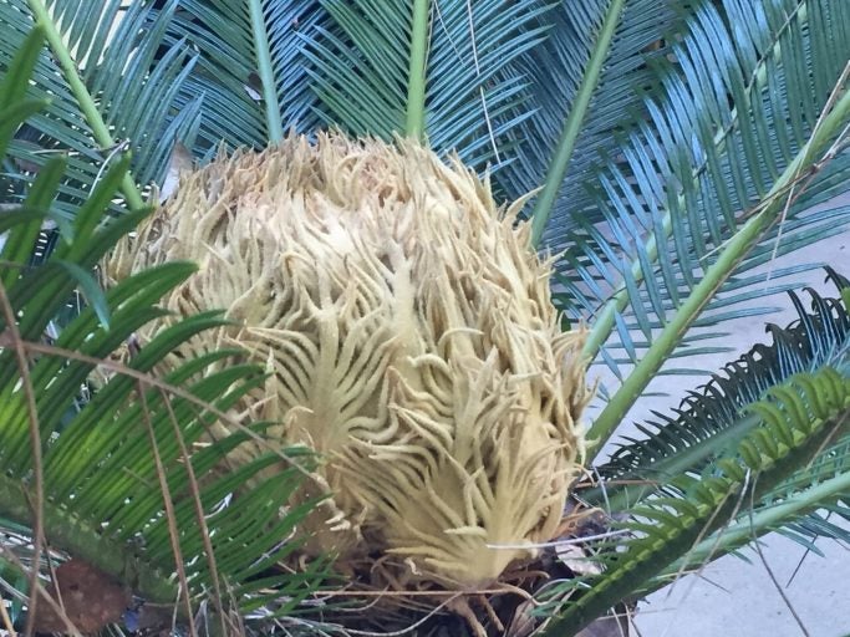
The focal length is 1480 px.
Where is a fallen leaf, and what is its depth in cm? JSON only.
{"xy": [81, 600], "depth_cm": 97.3}
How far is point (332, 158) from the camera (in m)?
1.211
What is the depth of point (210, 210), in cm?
116.4
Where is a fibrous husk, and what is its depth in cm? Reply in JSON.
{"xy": [386, 344], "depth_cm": 108.7}
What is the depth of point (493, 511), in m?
1.118
